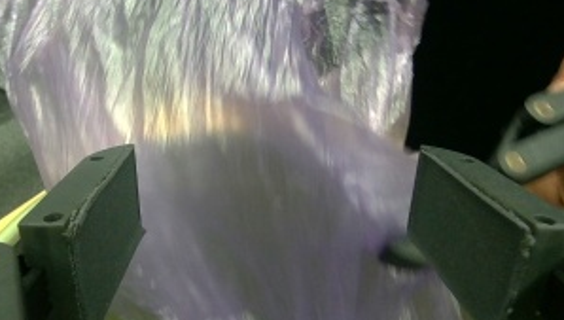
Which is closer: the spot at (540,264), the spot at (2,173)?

spot at (540,264)

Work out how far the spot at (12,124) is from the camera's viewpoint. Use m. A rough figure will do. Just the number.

1.6

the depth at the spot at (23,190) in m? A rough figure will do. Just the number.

1.3

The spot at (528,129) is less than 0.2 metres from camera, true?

Yes

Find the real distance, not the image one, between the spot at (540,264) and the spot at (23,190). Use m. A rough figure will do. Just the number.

1.5

